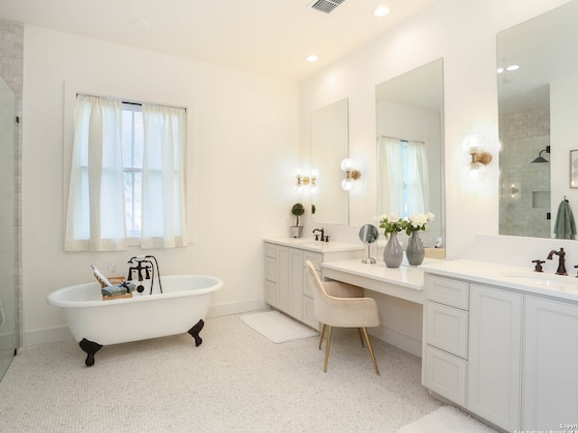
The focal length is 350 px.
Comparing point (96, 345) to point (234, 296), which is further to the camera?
point (234, 296)

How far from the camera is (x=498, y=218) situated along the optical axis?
2577 mm

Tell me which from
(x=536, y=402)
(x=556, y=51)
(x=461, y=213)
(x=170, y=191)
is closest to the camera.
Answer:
(x=536, y=402)

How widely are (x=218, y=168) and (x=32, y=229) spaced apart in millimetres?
2023

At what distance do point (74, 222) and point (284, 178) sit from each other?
2538 millimetres

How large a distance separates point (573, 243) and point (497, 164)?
0.69 metres

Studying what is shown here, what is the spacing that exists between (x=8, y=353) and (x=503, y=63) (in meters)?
4.42

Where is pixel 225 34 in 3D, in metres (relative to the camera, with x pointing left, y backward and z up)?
(0.65, -3.49, 1.85)

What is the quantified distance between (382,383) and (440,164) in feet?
5.97

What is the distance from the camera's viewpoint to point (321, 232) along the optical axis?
4.36 meters

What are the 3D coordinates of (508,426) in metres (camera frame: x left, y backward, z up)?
(-1.18, -1.94, -1.14)

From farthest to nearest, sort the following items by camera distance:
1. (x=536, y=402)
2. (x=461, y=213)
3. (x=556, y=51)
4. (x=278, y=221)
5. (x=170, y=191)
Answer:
(x=278, y=221), (x=170, y=191), (x=461, y=213), (x=556, y=51), (x=536, y=402)

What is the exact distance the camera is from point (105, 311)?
9.21 ft

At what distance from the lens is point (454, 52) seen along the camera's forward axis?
2862mm

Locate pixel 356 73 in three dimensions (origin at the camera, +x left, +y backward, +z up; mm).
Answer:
(-728, -3824, 1561)

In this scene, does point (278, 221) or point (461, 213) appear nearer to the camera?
point (461, 213)

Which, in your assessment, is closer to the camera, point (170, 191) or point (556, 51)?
point (556, 51)

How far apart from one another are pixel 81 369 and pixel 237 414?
1477mm

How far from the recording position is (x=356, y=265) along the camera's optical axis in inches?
130

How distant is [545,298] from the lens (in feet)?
5.93

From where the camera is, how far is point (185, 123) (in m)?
3.96

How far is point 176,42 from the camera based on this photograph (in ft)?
11.9

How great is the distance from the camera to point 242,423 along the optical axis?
2.12 m
